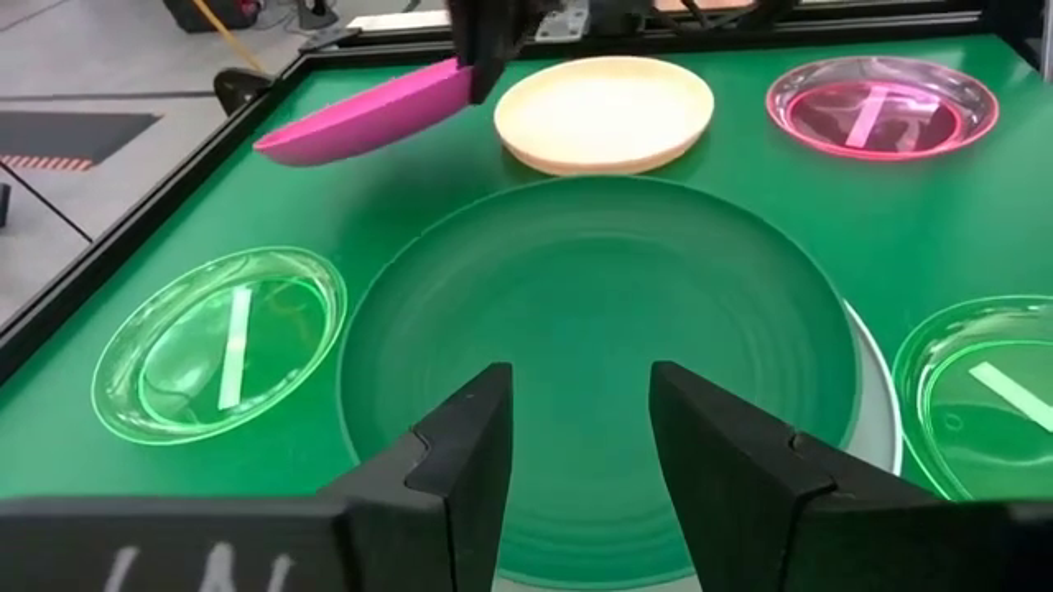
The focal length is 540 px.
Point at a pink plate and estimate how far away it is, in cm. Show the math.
Pixel: (400, 107)
Edges: (273, 160), (470, 79)
Size in pixels = √((470 - 273)² + (160 - 79)²) = 213 px
True size ≈ 14.9 cm
Depth = focal length × true size / size in pixels = 540 × 14.9 / 213 = 37.8 cm
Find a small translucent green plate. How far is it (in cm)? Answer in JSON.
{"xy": [221, 344], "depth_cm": 34.5}
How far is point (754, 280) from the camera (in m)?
0.29
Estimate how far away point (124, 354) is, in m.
0.34
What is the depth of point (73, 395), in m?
0.33
